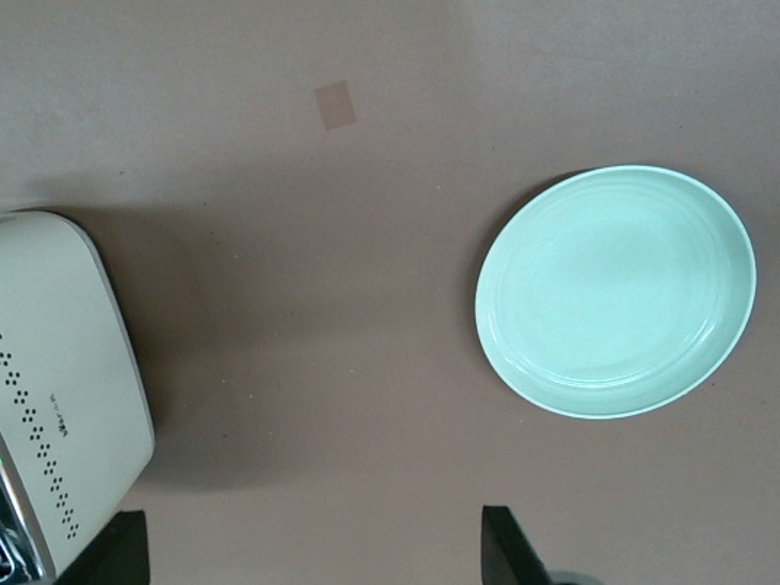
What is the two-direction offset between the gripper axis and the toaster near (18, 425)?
left by 19.5 cm, down by 2.5 cm
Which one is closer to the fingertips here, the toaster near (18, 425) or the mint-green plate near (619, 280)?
toaster
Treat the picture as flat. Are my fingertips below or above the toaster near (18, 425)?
below
